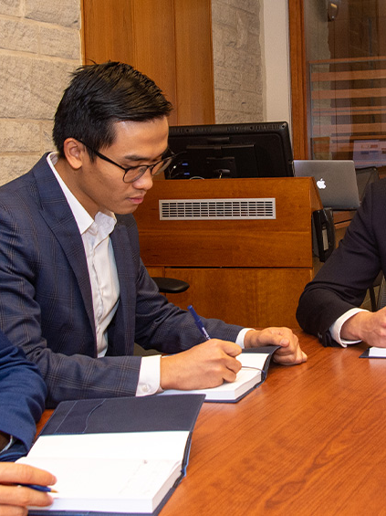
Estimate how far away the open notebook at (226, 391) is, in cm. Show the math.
Endpoints: (158, 394), (278, 347)
Actual size: about 22.6 cm
Apparent size = sqrt((278 - 158)^2 + (394 - 347)^2) = 129 px
Focal length: about 810 px
Depth = focal length * actual size / apparent size = 810 * 22.6 / 129 = 141.9 cm
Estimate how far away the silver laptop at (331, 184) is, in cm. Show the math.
Endpoints: (294, 174), (356, 175)
Actual size: about 30.1 cm
Apparent size = sqrt((356 - 294)^2 + (175 - 174)^2) = 62 px
Depth = focal length * actual size / apparent size = 810 * 30.1 / 62 = 393.2 cm
